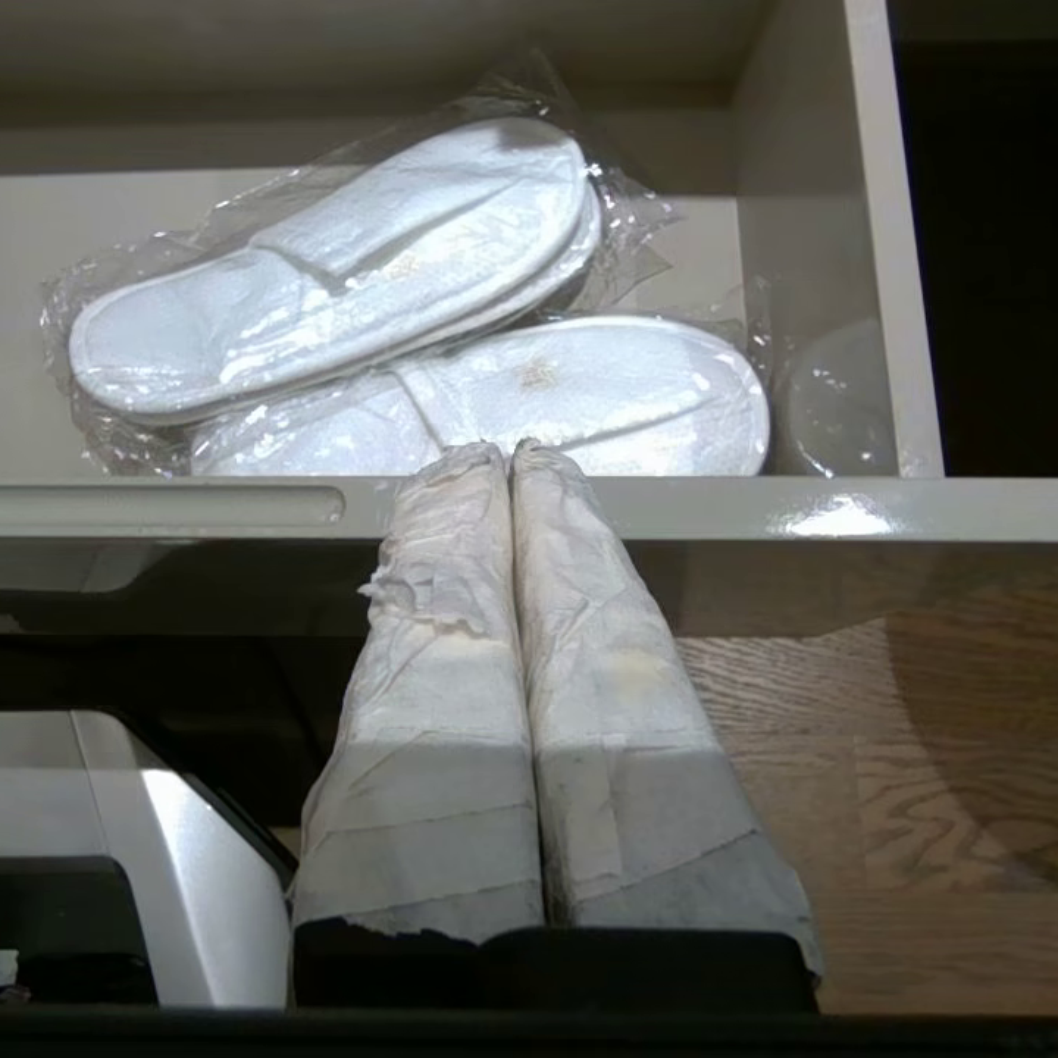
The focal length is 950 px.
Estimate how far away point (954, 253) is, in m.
0.932
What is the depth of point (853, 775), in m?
0.813
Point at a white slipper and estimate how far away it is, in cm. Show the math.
Pixel: (390, 266)
Edge pixels: (98, 403), (585, 168)
Apparent size = sqrt((585 - 98)**2 + (403 - 168)**2) = 541 px
Physical size ~ 26.0 cm
Distance = focal length * physical size / apparent size = 950 * 26.0 / 541 = 45.7 cm
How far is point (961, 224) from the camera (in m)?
0.941
